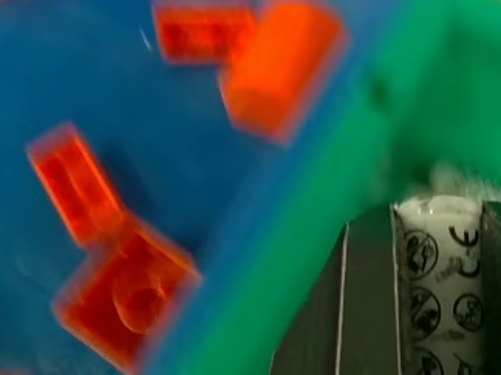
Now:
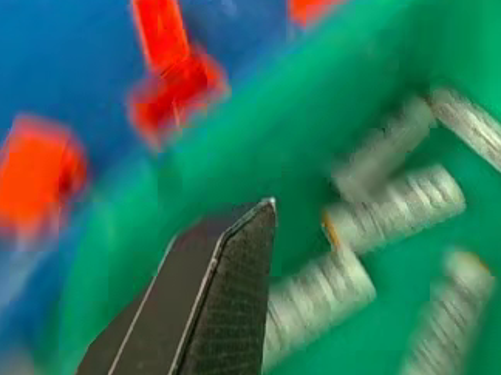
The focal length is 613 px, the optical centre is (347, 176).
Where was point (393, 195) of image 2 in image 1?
hidden
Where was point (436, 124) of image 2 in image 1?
hidden
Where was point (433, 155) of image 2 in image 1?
hidden
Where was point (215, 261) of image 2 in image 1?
on the gripper
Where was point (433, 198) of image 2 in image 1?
hidden
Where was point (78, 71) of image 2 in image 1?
out of view
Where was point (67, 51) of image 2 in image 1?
out of view
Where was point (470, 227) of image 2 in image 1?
out of view
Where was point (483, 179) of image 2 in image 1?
out of view
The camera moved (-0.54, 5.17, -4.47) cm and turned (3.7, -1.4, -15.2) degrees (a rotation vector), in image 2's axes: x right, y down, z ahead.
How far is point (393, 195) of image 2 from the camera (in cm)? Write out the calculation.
In image 1: hidden, so can't triangulate
Depth by eye ~ 21.5 cm
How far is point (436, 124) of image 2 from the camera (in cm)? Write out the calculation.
In image 1: hidden, so can't triangulate
Depth by eye ~ 23.3 cm
